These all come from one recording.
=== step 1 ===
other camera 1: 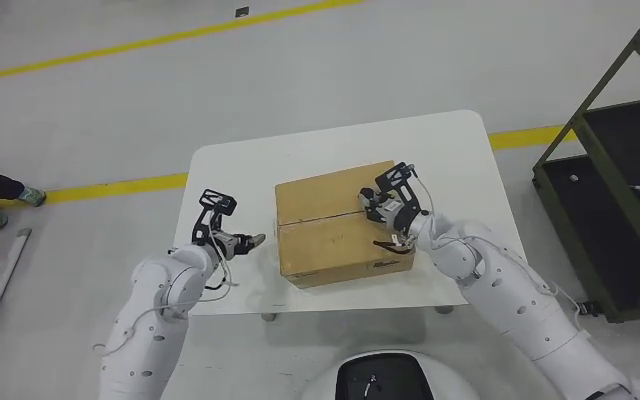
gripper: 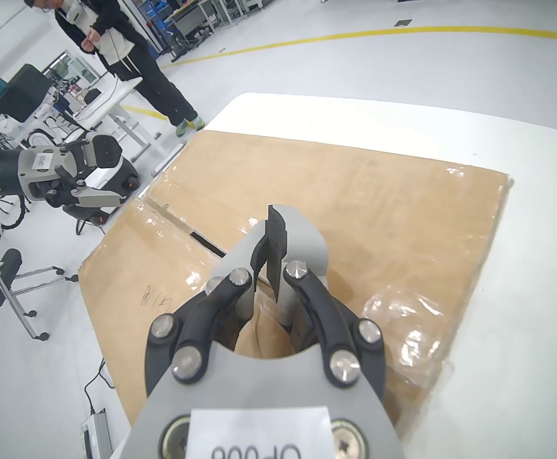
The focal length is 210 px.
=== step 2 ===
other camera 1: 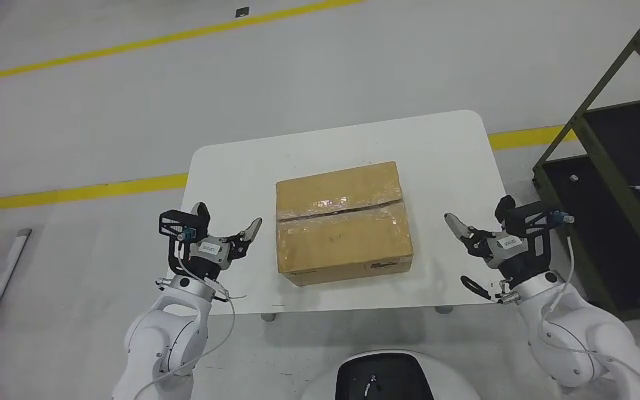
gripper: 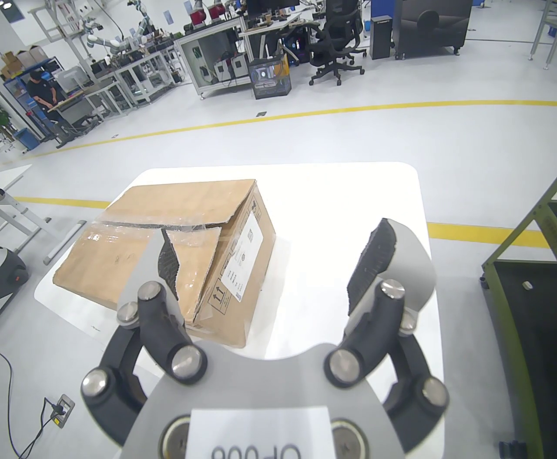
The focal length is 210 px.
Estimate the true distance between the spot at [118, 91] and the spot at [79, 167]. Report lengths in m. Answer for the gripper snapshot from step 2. roughly 2.29 meters
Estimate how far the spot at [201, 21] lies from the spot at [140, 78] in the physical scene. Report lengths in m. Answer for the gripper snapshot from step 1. roughly 3.93 meters
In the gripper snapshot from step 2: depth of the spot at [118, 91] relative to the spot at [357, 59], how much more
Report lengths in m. roughly 1.01 meters
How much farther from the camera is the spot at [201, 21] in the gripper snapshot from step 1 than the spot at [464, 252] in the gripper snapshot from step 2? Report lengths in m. 3.12 meters
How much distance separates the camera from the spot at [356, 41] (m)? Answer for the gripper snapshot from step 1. roughly 1.75 meters
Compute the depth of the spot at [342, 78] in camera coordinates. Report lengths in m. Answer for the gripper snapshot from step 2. roughly 2.66 meters
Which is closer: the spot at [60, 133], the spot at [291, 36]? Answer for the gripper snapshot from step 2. the spot at [291, 36]
